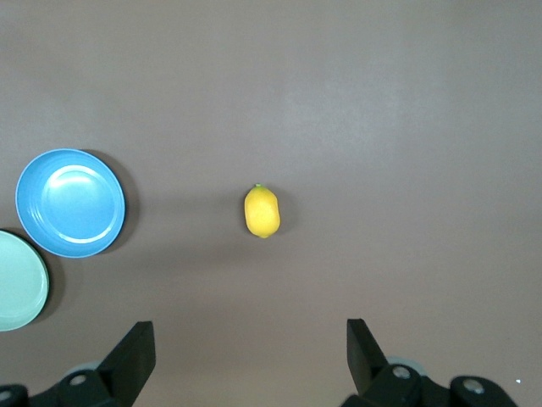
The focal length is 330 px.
**Question:** Would the lemon overhang the gripper less than the blue plate at column 69, row 195 does?
**Answer:** Yes.

**Question:** Claim one says the lemon is the smaller object; claim two says the blue plate at column 69, row 195 is the smaller object. Which is right, claim two or claim one?
**Answer:** Claim one.

